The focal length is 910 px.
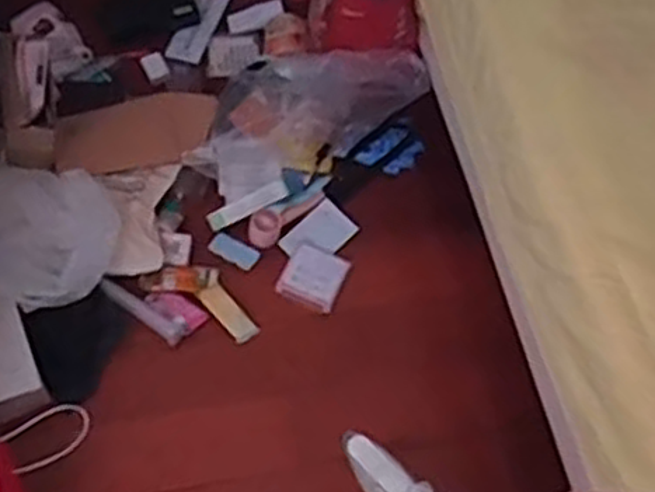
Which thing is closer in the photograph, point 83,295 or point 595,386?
point 595,386

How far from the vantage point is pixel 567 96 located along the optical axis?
49.18 inches

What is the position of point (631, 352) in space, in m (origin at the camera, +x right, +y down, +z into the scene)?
(0.351, 0.123, 1.063)

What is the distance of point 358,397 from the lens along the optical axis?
1.478 meters

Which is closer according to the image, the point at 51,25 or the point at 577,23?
the point at 577,23

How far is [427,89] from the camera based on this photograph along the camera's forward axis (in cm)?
164.3

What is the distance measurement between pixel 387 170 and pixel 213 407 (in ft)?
1.837

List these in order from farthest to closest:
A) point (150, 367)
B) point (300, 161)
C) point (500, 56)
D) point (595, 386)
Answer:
point (300, 161) > point (150, 367) > point (500, 56) > point (595, 386)

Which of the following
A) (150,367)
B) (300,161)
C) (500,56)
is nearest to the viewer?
(500,56)

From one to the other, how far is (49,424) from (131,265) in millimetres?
289

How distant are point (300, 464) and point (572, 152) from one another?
2.042 feet

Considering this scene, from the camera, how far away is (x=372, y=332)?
4.985 ft

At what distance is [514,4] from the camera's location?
4.358 feet

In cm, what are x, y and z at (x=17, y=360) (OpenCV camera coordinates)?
(-46.6, 17.3, 134.9)

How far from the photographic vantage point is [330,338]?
4.968ft

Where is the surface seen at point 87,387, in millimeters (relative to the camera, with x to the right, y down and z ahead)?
(-371, 219, 1392)

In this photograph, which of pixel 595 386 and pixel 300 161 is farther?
pixel 300 161

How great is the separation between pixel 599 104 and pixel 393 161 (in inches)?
20.45

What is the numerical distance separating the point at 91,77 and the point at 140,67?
96 millimetres

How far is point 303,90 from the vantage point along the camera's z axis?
1621 mm

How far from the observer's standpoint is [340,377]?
1.489 m

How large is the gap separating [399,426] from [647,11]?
728 millimetres

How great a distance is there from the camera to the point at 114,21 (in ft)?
6.361
